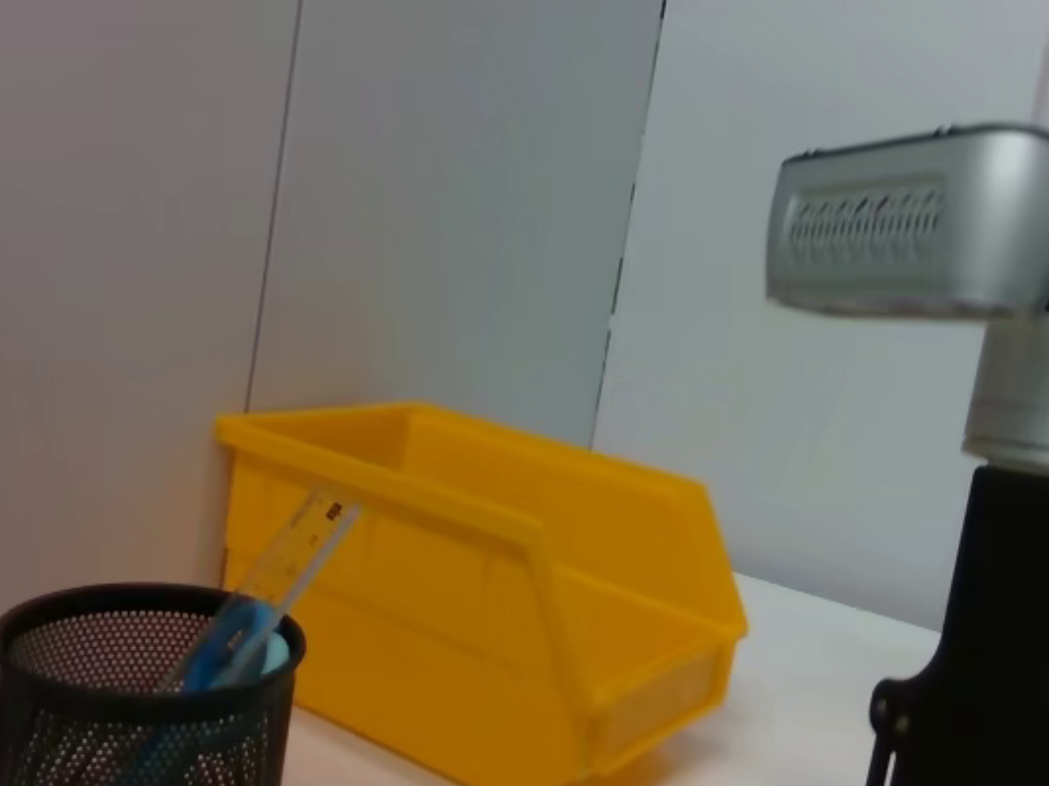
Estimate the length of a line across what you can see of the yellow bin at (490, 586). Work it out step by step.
Real size ~ 23.7 cm
Edge pixels: (225, 535), (730, 678)
Size in the image = sqrt((730 - 225)**2 + (678 - 535)**2) = 525 px
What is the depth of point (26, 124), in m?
0.428
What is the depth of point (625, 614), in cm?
56.8
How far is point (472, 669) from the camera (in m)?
0.473
